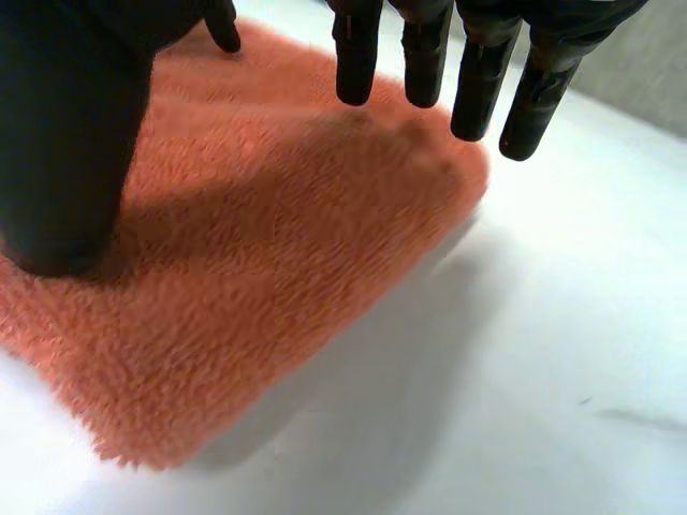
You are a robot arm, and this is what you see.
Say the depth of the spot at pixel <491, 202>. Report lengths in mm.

253 mm

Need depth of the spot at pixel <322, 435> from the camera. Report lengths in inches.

4.8 in

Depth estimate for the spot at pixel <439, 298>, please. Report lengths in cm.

17.7 cm

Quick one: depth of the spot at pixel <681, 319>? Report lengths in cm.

20.6 cm

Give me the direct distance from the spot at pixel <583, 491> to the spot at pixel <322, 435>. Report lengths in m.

0.081 m

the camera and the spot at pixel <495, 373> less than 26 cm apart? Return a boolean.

true

